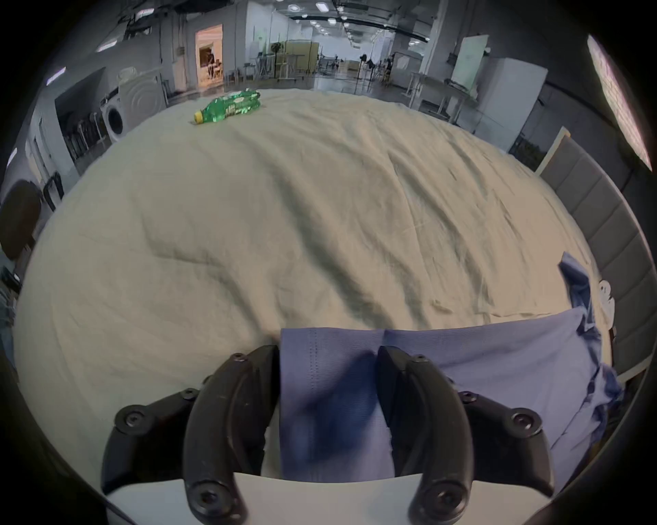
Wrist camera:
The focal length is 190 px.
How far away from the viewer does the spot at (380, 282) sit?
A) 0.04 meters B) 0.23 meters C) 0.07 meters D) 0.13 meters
D)
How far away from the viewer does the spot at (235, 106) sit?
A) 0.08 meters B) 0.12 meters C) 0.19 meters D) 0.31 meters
D)
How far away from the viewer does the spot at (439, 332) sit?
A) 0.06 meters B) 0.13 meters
B)
